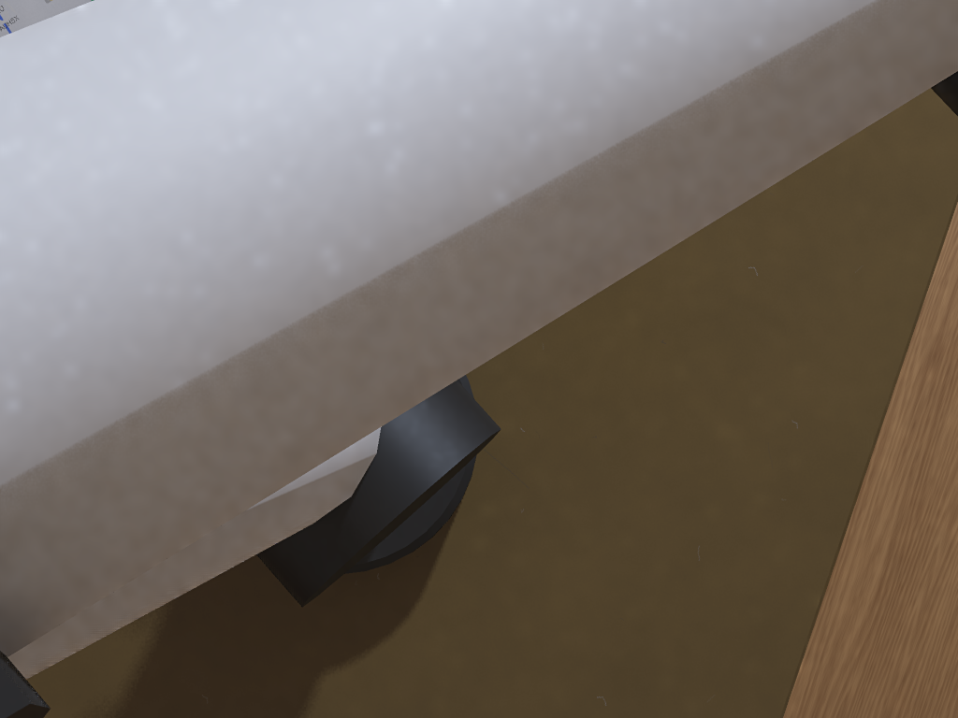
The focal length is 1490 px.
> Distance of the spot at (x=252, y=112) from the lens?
About 0.214 m.
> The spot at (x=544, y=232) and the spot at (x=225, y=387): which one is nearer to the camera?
The spot at (x=225, y=387).
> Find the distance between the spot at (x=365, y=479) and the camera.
About 0.564 m.
